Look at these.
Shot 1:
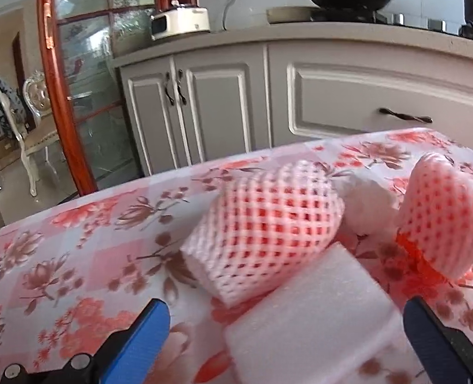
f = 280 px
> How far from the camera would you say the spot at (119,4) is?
approximately 1.180 m
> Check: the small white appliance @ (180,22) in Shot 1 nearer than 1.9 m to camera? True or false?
true
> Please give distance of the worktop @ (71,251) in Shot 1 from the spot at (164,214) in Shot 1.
approximately 0.117 m
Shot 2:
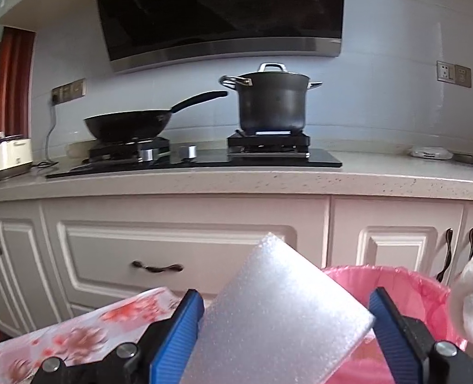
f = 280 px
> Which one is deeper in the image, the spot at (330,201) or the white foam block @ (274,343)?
the spot at (330,201)
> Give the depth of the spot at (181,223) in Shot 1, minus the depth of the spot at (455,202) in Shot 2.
-0.164 m
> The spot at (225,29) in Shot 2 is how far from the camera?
approximately 0.898 m
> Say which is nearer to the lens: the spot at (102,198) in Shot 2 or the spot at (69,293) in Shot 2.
the spot at (102,198) in Shot 2
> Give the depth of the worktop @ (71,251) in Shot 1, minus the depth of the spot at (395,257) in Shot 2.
-0.232 m
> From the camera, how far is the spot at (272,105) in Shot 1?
approximately 0.785 m
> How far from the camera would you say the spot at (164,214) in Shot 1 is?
approximately 0.305 m
